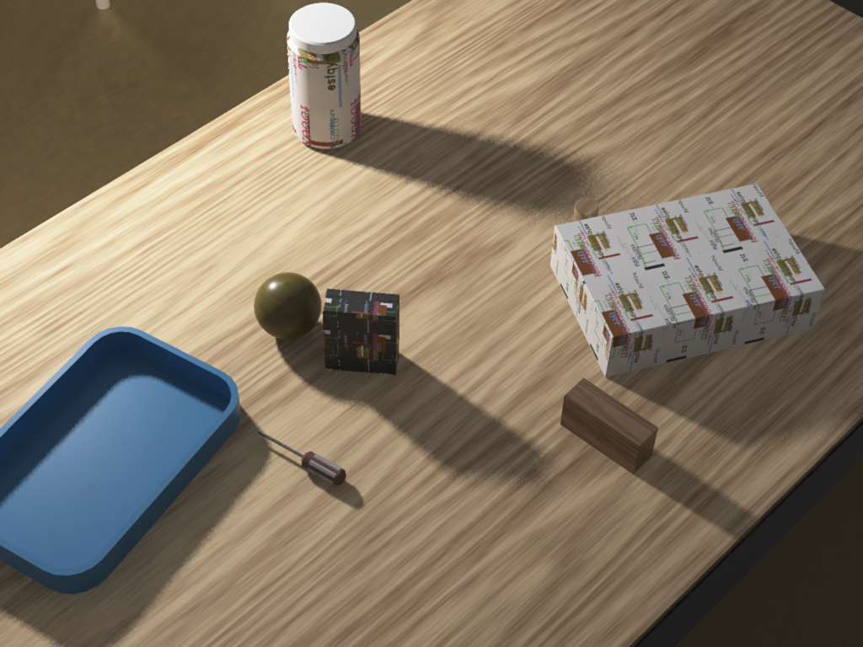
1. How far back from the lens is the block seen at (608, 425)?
Around 1.40 meters
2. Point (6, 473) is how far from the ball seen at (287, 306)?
Around 0.30 meters
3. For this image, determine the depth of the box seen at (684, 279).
Around 1.50 meters
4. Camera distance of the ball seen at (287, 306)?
Around 1.47 meters
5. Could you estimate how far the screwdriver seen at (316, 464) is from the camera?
Around 1.40 meters
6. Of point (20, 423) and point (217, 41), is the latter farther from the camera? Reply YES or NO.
YES
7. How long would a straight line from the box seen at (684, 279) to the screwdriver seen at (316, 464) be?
Around 0.41 meters
